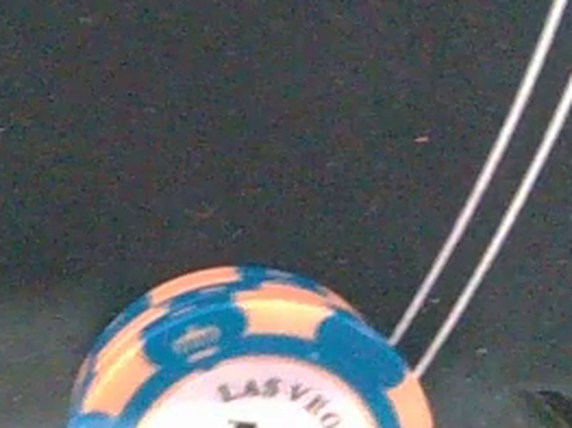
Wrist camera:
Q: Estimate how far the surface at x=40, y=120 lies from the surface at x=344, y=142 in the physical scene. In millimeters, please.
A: That's roughly 35 mm.
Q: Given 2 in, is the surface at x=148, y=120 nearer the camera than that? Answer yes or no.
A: No.
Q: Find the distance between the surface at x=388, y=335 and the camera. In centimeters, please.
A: 11 cm, roughly.
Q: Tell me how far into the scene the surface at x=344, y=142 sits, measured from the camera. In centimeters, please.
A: About 10 cm from the camera.
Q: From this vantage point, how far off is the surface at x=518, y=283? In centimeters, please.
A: I'd say 11 cm.
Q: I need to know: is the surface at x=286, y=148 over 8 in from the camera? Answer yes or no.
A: No.
